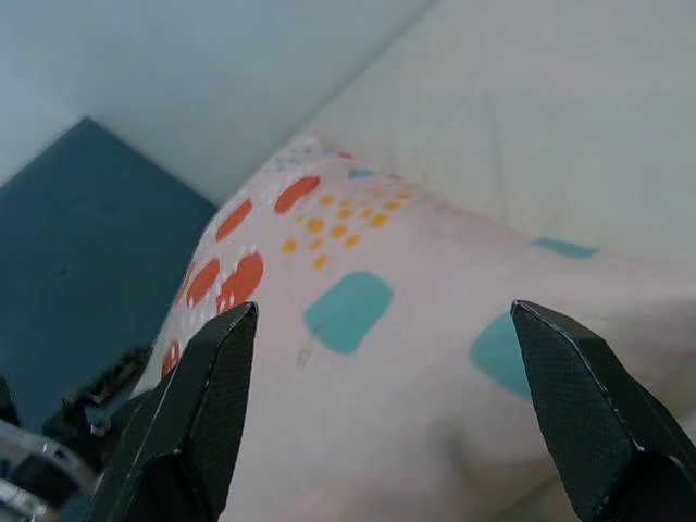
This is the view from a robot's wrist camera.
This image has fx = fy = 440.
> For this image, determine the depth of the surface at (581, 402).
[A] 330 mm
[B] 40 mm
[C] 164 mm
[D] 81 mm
D
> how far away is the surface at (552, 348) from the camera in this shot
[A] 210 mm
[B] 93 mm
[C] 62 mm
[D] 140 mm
B
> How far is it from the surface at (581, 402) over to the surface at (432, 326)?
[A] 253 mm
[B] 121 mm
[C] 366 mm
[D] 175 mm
B
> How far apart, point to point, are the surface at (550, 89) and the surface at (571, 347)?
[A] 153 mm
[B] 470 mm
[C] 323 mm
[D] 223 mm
B
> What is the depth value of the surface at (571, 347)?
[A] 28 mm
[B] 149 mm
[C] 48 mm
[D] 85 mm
D
